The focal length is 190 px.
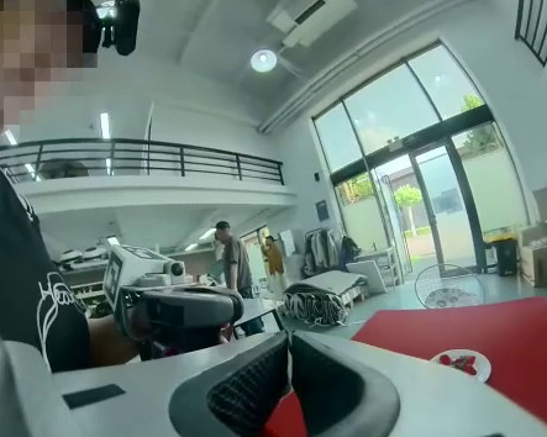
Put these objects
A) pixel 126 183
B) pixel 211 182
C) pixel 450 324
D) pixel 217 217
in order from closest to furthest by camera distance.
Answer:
1. pixel 450 324
2. pixel 126 183
3. pixel 211 182
4. pixel 217 217

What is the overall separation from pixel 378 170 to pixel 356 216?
1.050m

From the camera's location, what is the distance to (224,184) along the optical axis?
353.0 centimetres

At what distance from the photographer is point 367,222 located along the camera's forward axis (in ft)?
11.642

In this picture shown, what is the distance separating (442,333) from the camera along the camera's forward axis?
0.356 meters

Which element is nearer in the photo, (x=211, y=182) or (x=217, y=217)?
(x=211, y=182)

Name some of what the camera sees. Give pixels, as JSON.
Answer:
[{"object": "plate", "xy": [482, 367]}, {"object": "table", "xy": [538, 357]}]

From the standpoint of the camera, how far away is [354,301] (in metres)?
2.693

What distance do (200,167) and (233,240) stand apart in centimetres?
213.1

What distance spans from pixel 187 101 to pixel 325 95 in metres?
3.028

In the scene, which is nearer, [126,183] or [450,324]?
[450,324]

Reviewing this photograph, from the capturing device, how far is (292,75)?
14.239ft

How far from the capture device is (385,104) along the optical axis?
315.4 centimetres

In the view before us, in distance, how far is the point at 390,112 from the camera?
3100mm

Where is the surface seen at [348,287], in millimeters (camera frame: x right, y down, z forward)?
(1110, 1000, 2490)

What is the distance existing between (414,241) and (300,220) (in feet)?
8.417

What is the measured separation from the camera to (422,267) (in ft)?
9.066

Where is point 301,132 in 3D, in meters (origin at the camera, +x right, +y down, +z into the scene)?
(0.667, -2.126, 4.442)
